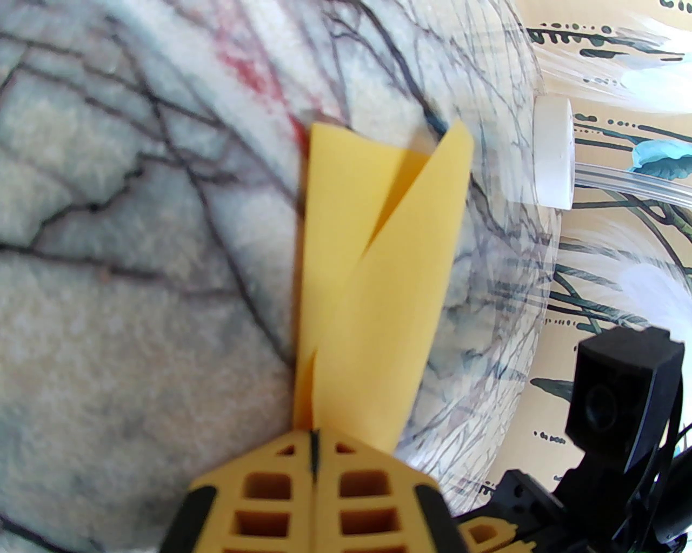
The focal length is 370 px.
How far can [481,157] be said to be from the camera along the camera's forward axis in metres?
0.16

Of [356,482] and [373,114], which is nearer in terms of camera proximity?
[356,482]

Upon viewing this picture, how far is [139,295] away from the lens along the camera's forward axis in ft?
0.19

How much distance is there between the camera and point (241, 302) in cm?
7.3

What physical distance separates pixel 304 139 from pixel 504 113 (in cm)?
17.6

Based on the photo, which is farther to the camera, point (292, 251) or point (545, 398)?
point (545, 398)

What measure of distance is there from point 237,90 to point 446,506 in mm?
89

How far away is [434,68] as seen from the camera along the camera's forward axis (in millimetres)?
115

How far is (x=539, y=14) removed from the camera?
9.79 inches

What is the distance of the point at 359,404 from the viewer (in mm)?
100

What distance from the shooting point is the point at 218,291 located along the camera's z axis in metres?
0.07

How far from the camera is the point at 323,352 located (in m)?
0.09

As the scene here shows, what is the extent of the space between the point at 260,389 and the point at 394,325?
0.04 m

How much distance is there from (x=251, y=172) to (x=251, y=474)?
64 millimetres

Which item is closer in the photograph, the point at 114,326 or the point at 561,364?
the point at 114,326

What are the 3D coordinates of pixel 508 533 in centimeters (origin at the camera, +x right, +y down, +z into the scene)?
(7.5, 10.2, 8.9)

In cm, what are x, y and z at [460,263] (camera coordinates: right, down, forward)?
(6.8, -0.1, 15.8)

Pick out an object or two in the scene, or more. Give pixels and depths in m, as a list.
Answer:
- narrow folded yellow paper plane (379, 303): 0.100 m
